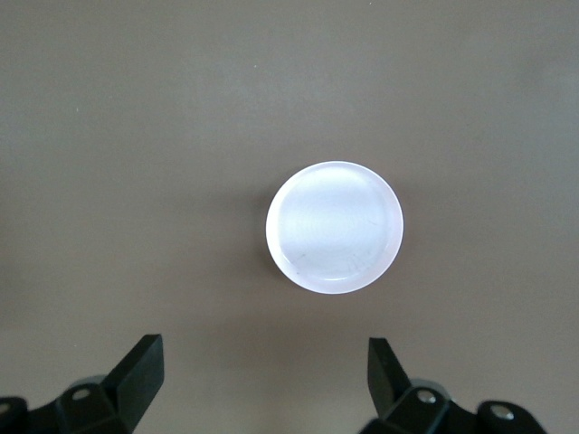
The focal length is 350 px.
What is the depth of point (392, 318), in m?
0.52
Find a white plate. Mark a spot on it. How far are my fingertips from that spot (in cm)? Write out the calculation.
Where the fingertips would meet: at (268, 346), depth ≈ 16.4 cm
White plate: at (335, 225), depth ≈ 48.5 cm
Forward = object depth − fingertip depth = 48.5 − 16.4 = 32.1 cm
Right of the fingertips ≈ 7.1 cm
Down from the fingertips ≈ -5.0 cm
Total distance = √(forward² + right² + down²) = √(32.1² + 7.1² + (-5.0)²) = 33.3 cm
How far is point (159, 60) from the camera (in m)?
0.44
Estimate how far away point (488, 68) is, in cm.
44.4
